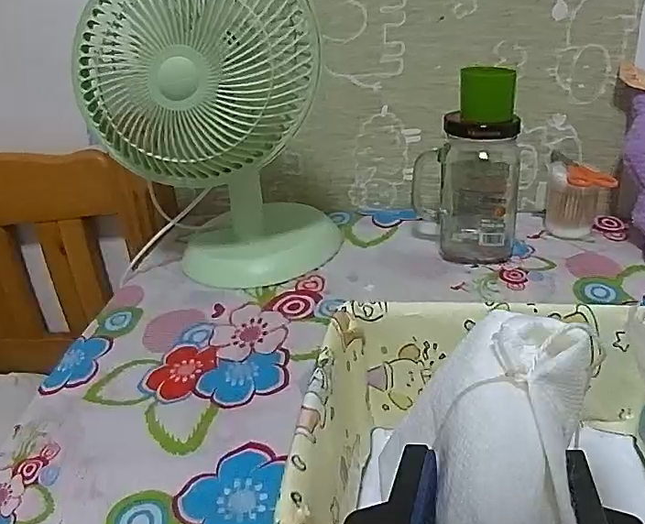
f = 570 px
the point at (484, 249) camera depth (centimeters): 52.2
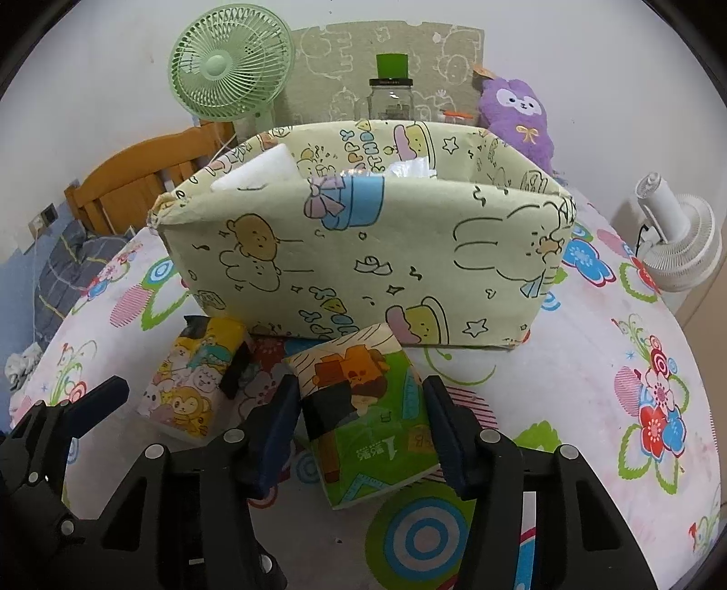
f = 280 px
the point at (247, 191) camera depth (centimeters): 9.2
